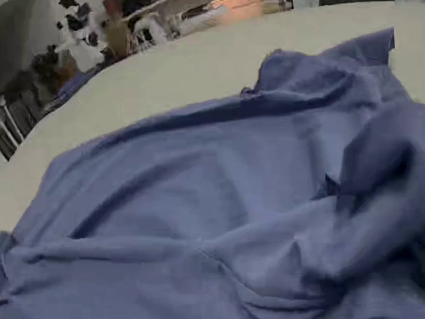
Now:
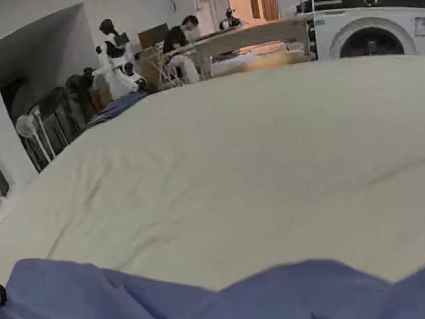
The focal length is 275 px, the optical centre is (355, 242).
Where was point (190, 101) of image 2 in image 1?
[138, 75]
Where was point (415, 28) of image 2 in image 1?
out of view
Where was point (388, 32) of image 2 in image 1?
out of view
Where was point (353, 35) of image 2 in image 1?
out of view
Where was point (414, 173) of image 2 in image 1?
out of view
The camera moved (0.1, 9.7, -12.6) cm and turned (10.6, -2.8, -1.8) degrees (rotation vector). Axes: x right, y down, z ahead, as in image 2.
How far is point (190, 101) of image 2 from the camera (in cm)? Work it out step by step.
Match in image 1: (138, 75)
Lens distortion: too large to triangulate
Depth by eye ≈ 69.6 cm
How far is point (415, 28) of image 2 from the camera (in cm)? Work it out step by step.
Match in image 1: out of view, so can't triangulate
Depth by eye ≈ 111.7 cm
